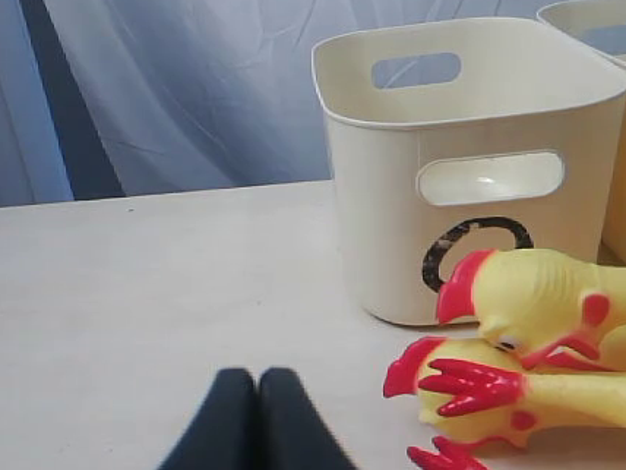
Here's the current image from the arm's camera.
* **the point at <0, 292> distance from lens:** 55.9 centimeters
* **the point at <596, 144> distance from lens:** 41.0 centimeters
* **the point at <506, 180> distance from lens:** 63.9 centimeters
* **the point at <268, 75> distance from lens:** 82.9 centimeters
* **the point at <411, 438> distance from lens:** 39.1 centimeters
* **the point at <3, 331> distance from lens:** 50.9 centimeters
